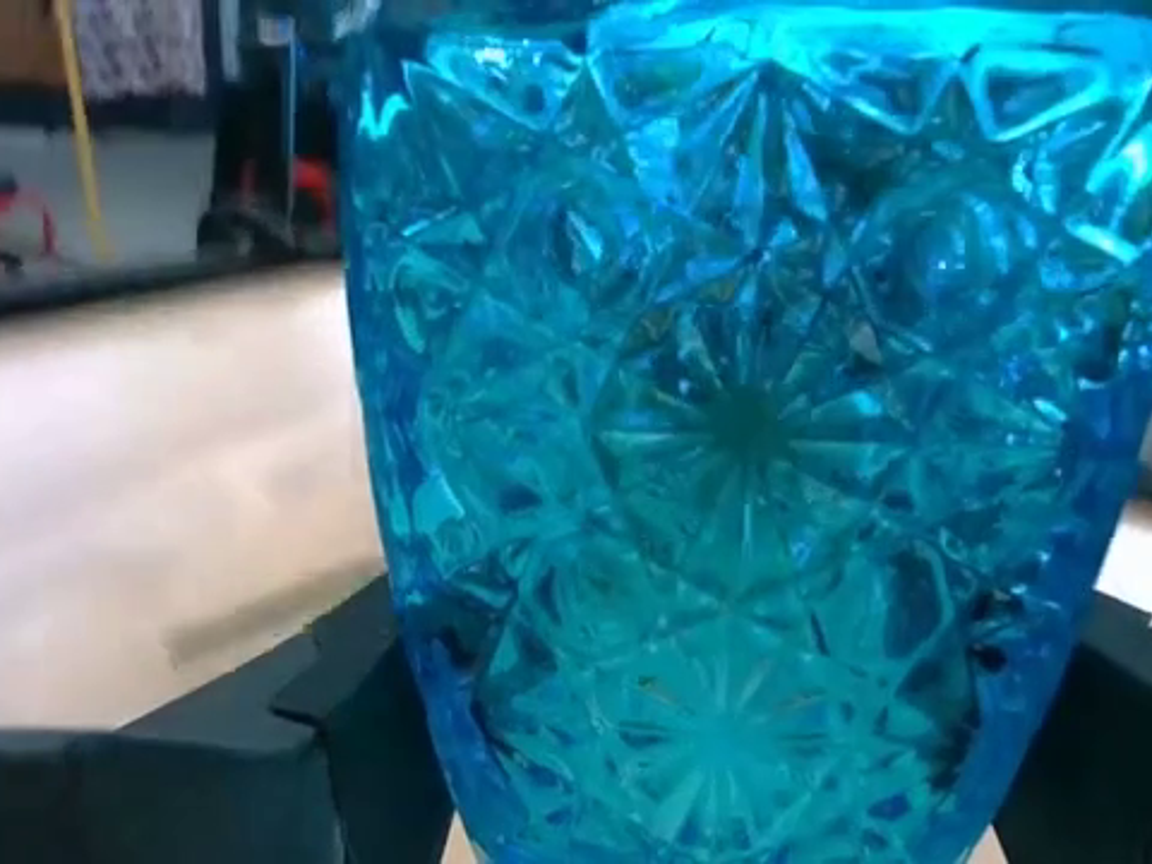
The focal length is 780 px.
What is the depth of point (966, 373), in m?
0.06
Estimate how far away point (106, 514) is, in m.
0.28
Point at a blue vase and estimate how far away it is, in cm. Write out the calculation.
Pixel: (771, 238)
Edge pixels: (368, 431), (1141, 431)
Apparent span = 1141 - 368 = 773 px
Physical span ≈ 6.6 cm
Depth = focal length · physical span / apparent span = 780 · 6.6 / 773 = 6.7 cm
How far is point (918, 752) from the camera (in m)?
0.07
